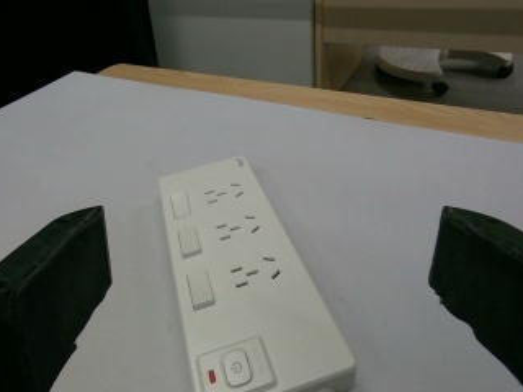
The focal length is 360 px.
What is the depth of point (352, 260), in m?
0.261
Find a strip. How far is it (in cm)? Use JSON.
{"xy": [242, 276], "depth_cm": 23.4}
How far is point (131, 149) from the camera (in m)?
0.429
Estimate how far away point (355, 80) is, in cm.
185.8
